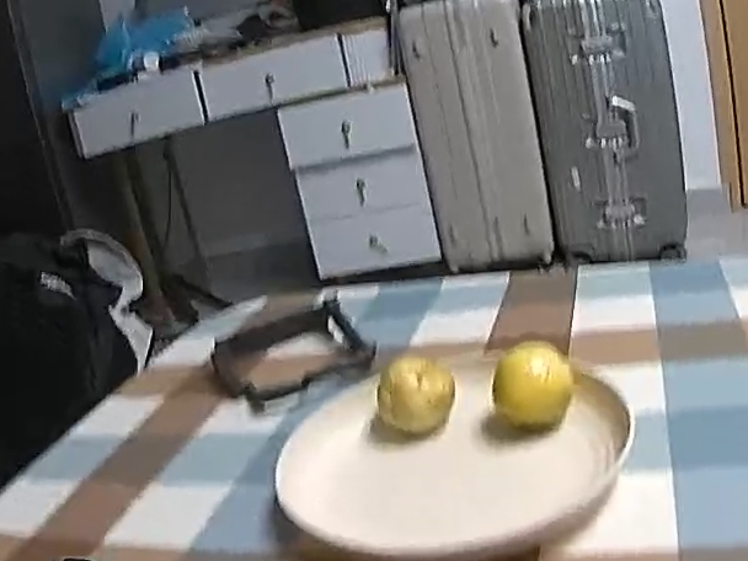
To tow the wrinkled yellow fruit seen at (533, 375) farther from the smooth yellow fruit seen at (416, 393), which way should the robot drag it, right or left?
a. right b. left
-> a
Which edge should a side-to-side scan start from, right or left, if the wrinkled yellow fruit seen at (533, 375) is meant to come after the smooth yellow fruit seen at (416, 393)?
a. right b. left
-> b
